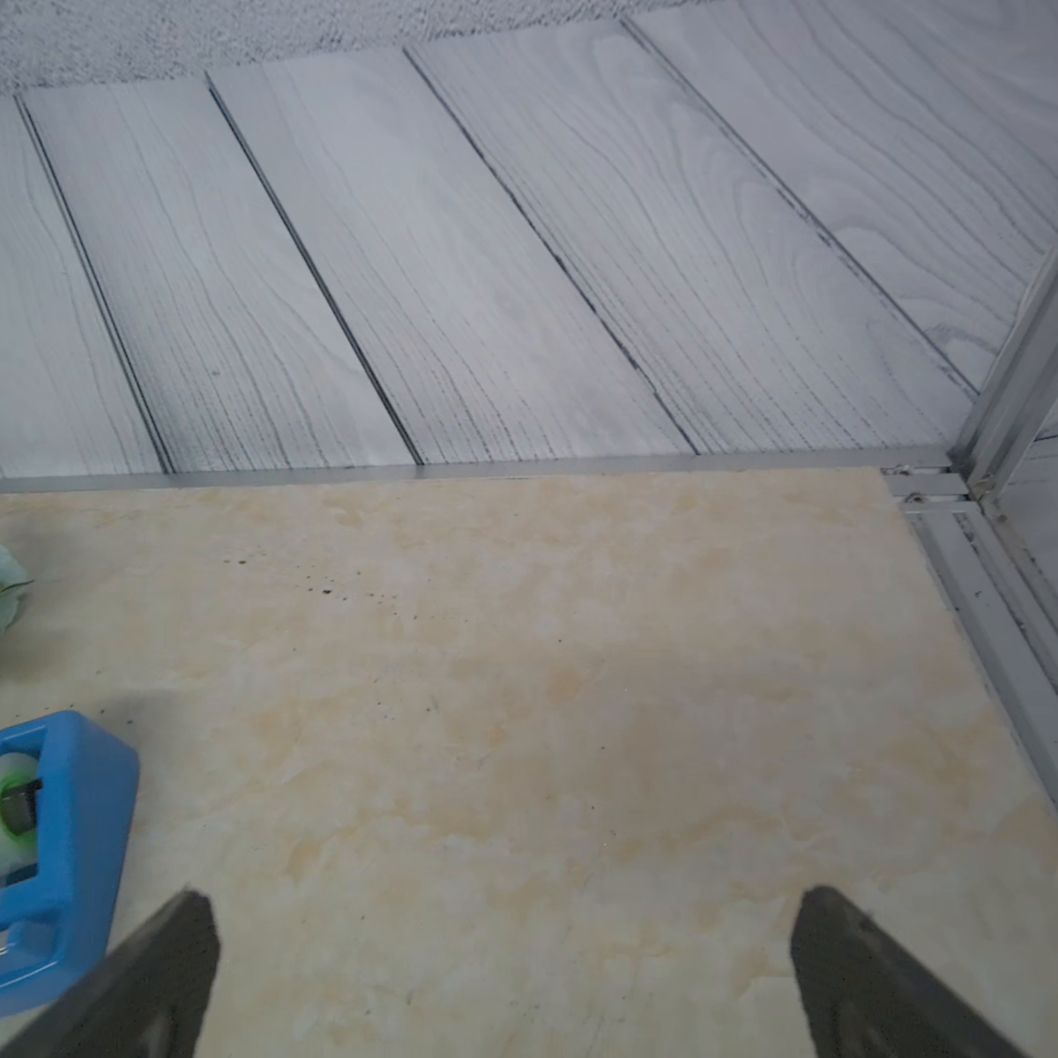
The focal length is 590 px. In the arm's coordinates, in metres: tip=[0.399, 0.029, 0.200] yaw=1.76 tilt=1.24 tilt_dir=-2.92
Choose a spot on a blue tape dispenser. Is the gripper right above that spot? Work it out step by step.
Blue tape dispenser: pixel (44, 799)
Spot straight below the gripper: (561, 1049)
Gap right in the picture ≈ -0.234 m
Gap up in the picture ≈ 0.081 m
Picture right, in the arm's axes = (cos(yaw), sin(yaw)) = (cos(1.76), sin(1.76)) = (-0.188, 0.982)
Picture up, in the arm's axes = (-sin(yaw), cos(yaw)) = (-0.982, -0.188)
Move = gap right · picture right + gap up · picture up = -0.234 · (-0.188, 0.982) + 0.081 · (-0.982, -0.188) = (-0.036, -0.245) m
New position = tip + move = (0.399, 0.029) + (-0.036, -0.245) = (0.363, -0.216) m
Distance to move = √((-0.036)² + (-0.245)²) = 0.248 m
Lined up (within 0.02 m)? 0.248 ≥ 0.02, so no
